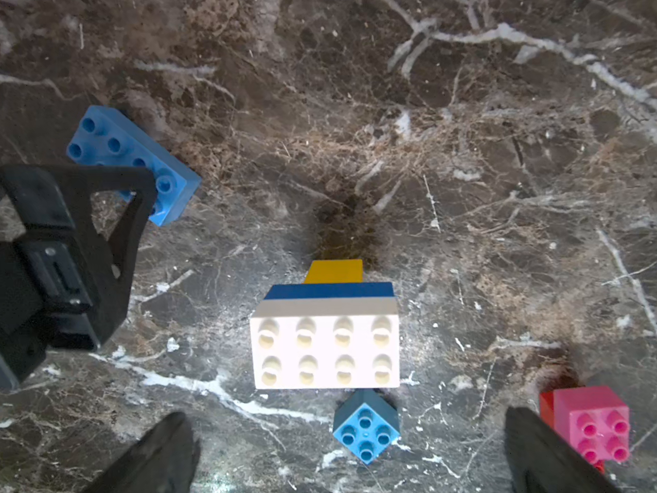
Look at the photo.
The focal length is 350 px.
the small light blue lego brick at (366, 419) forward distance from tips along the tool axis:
8.6 centimetres
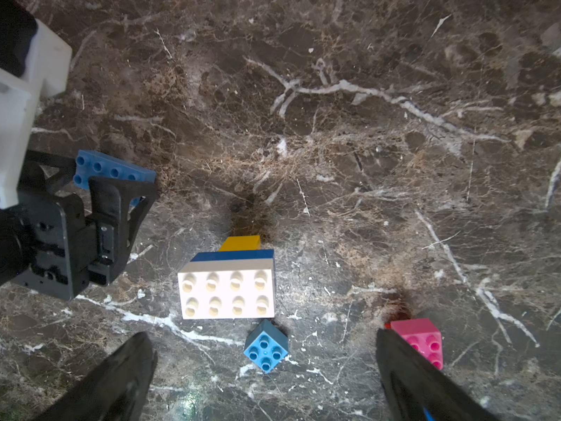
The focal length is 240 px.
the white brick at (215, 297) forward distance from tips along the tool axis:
5.4 centimetres
